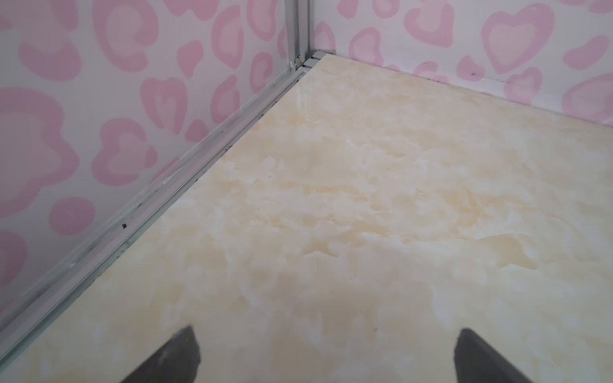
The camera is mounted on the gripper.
- distance from camera to the spot at 572,260, in inches? A rough figure will do. Return JSON.
- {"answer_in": 8}
- In this picture, how far from the camera is the spot at 386,170, in inches? A rough figure will do. Return JSON.
- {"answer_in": 10}
- Work out how far the spot at 18,278 is from the camera's viewpoint. Use inches. A rough figure will do. Return JSON.
- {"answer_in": 9}
- Distance of the spot at 386,170 relative to the spot at 536,139, in inches? A rough figure will do. Return JSON.
- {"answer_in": 7}
- Tell me the distance from the camera to the spot at 135,165. Use inches. A rough figure will do. Return JSON.
- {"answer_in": 11}
- Compare the depth of the spot at 315,208 and the spot at 130,215. Which is farther? Return JSON.
- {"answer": "spot at 130,215"}
- Could you work out the distance between the spot at 315,208 and the spot at 130,215, in inches? A rough figure will do. Return JSON.
- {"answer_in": 8}
